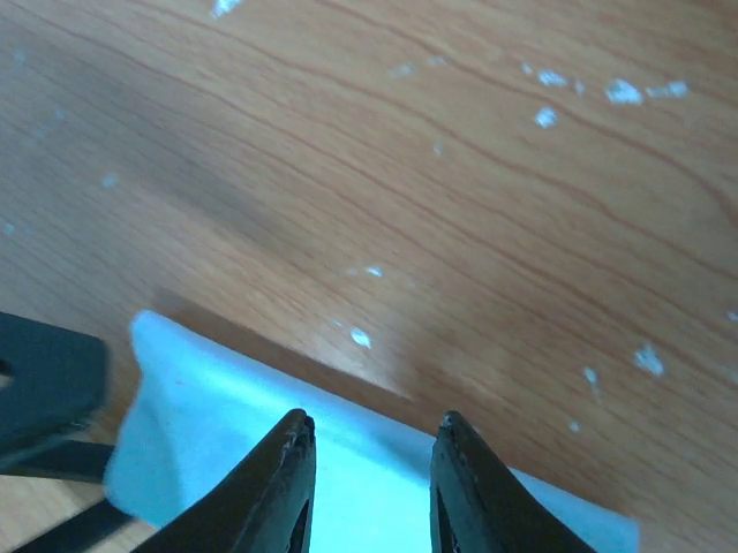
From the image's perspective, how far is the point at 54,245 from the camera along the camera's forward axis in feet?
0.532

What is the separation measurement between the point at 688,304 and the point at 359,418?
0.266ft

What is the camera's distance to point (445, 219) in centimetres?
11.3

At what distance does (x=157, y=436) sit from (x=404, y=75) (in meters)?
0.130

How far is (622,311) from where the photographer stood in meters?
0.100

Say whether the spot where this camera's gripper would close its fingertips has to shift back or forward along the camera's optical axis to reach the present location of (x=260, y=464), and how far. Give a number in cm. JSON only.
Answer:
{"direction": "back", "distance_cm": 2.8}

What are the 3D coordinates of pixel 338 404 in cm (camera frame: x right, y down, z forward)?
(-0.8, 3.5, 12.1)

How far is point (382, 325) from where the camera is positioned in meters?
0.119

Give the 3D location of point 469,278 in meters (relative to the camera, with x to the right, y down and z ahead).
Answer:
(0.025, 0.001, 0.111)

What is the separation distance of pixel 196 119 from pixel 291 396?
0.090 m

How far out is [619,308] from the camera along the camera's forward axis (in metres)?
0.100

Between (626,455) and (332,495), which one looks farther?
(332,495)

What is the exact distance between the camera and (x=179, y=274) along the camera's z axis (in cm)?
14.2

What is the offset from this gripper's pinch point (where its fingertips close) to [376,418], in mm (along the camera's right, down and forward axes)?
(1, 5, 23)

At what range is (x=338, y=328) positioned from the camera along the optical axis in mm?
124

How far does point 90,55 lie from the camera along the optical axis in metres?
0.156

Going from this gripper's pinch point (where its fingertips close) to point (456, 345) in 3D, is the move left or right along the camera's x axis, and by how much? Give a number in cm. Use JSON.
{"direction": "right", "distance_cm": 2.0}

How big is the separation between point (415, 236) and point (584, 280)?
0.041m

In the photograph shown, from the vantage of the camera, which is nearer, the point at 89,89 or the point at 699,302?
the point at 699,302

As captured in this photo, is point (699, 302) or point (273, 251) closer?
point (699, 302)

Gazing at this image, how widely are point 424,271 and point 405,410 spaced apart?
37mm

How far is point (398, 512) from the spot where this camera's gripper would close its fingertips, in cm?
3.6

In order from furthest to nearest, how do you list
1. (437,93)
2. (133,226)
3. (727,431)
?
(133,226) > (437,93) > (727,431)

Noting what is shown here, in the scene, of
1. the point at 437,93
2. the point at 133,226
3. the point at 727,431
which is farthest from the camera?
the point at 133,226

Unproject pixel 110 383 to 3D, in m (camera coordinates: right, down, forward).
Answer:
(-0.088, 0.037, 0.153)

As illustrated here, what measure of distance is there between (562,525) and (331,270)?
0.275 ft

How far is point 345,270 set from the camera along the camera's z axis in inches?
4.84
